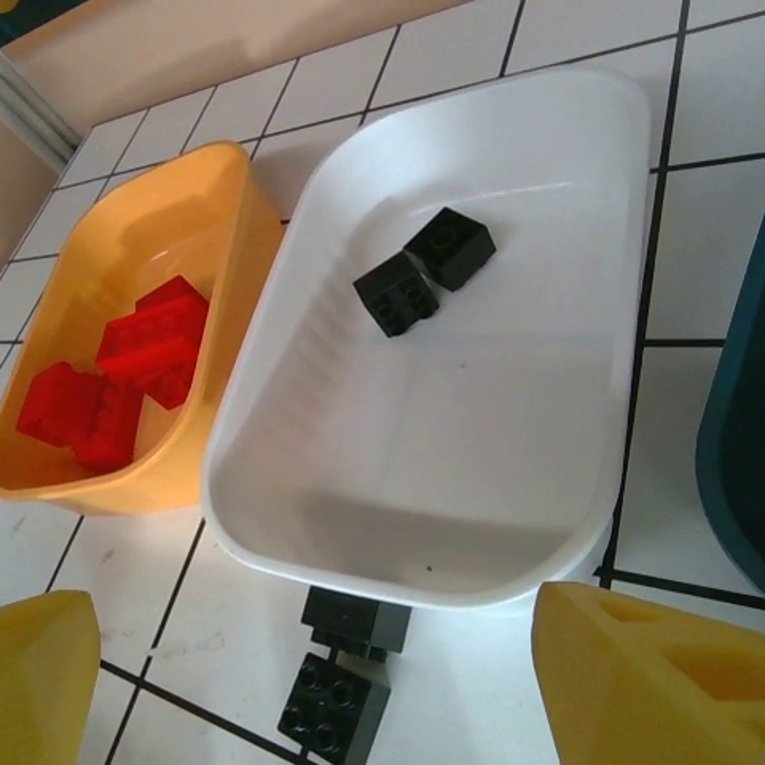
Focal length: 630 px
To line the gripper up with the dark teal tray at (753, 434), it needs to move 143 mm right.
Horizontally, the white tray at (434, 466) is offset from the gripper to the right.
In this image, the depth of the white tray at (434, 466) is roughly 285 mm.
The dark teal tray at (753, 434) lies ahead of the gripper tips, along the gripper axis, by 104 mm.
